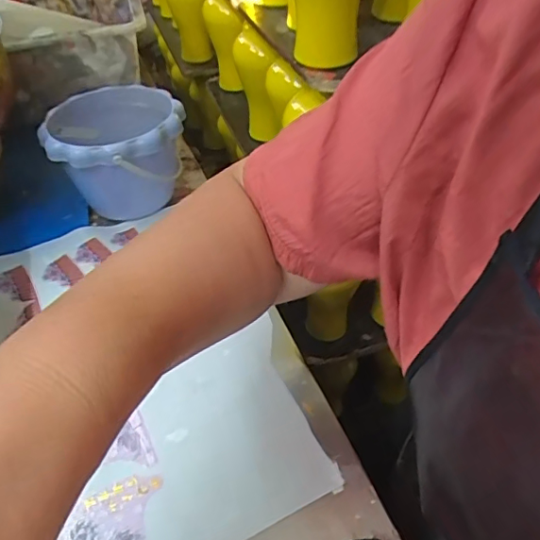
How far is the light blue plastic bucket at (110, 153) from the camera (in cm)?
65.1
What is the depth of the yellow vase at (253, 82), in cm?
89.9
